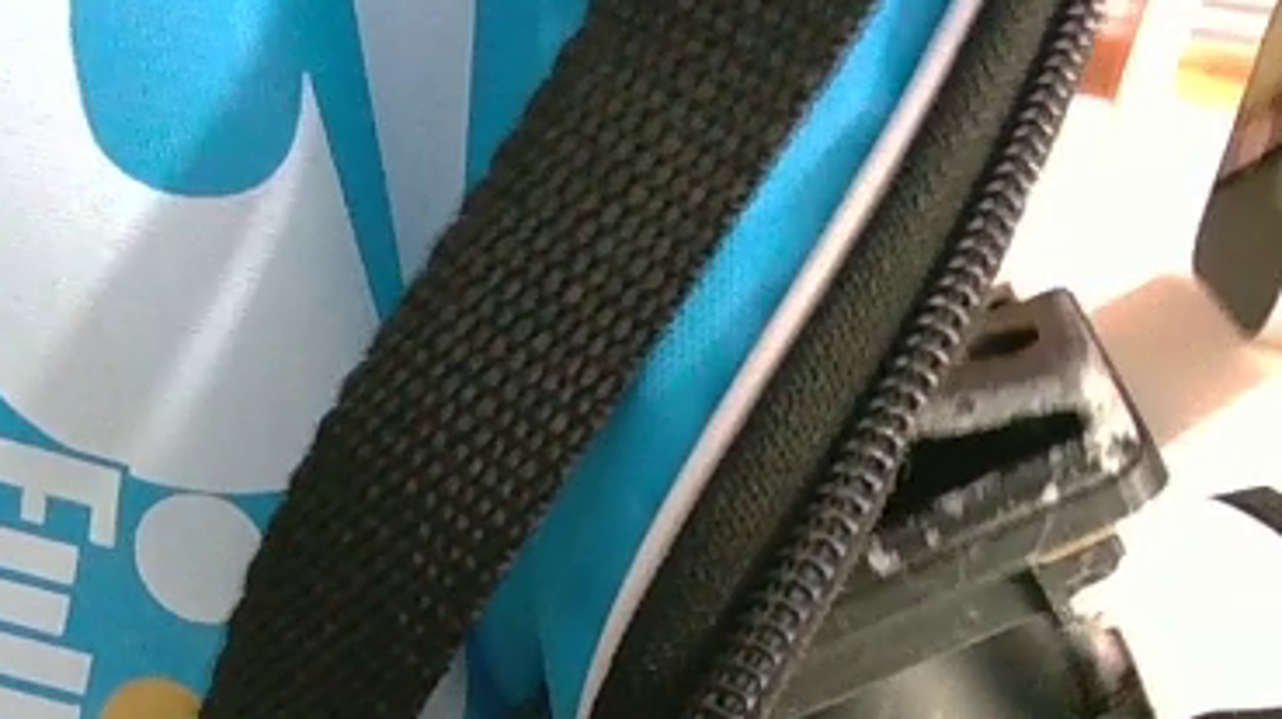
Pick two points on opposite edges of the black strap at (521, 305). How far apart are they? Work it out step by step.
Physical size ≈ 1.9 cm
Opposite edges: (434, 254), (635, 372)
Size in pixels = sqrt((635 - 434)^2 + (372 - 254)^2) = 233 px
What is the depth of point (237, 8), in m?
0.147
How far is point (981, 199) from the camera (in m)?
0.105
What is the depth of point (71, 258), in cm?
15.4
